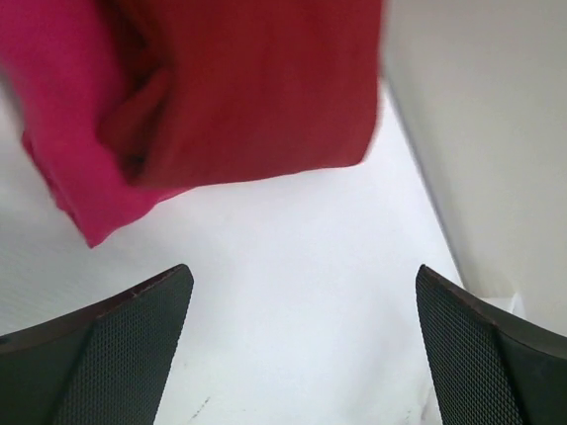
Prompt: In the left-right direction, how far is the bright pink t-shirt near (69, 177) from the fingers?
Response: left by 0.123 meters

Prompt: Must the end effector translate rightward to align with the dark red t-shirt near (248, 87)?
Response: no

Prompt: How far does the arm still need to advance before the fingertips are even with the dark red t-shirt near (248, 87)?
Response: 0.136 meters

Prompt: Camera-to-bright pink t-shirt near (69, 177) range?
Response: 0.200 meters

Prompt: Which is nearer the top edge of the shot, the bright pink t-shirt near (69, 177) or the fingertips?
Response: the bright pink t-shirt near (69, 177)

